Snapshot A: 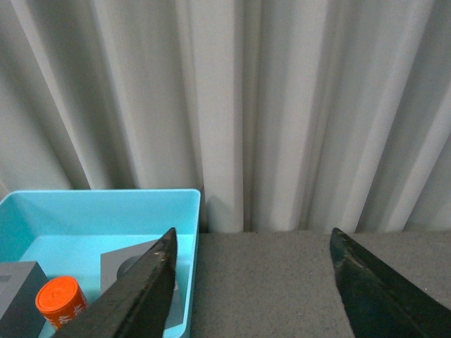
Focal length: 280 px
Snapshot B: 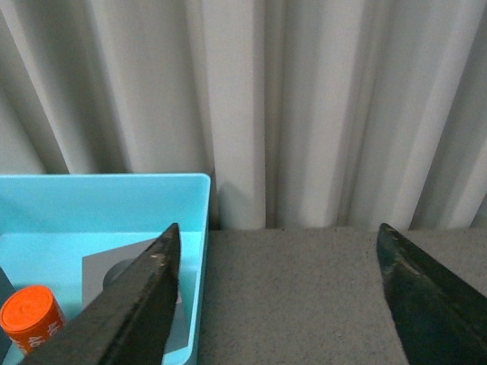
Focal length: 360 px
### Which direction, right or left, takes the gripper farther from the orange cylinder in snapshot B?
right

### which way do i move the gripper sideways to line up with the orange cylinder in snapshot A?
left

